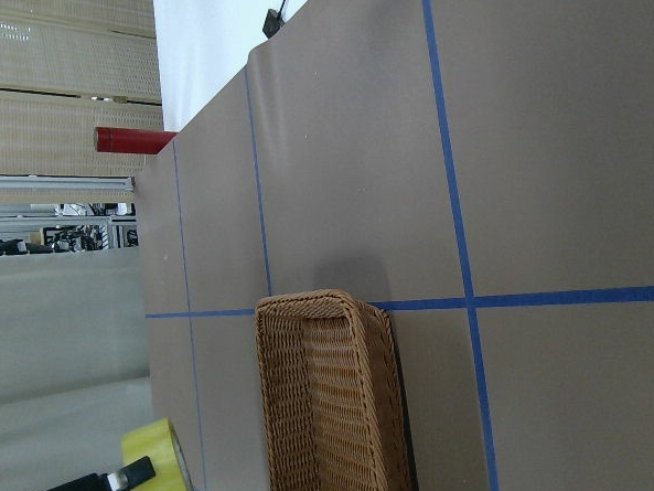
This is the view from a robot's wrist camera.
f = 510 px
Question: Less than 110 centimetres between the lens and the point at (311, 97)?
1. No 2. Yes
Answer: 2. Yes

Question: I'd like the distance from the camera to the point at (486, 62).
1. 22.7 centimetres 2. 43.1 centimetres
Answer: 2. 43.1 centimetres

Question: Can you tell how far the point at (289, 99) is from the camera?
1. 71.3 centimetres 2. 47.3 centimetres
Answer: 1. 71.3 centimetres

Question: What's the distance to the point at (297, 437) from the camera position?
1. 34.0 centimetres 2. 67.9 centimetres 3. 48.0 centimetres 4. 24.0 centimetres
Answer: 2. 67.9 centimetres

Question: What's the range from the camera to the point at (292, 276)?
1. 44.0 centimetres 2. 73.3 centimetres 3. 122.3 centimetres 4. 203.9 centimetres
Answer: 2. 73.3 centimetres

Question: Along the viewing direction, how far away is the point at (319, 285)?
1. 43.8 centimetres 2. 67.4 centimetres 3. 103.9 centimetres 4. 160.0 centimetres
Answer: 2. 67.4 centimetres

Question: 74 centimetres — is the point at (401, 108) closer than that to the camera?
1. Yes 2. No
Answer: 1. Yes

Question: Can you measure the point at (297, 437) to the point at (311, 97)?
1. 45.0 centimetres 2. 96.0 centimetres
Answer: 1. 45.0 centimetres

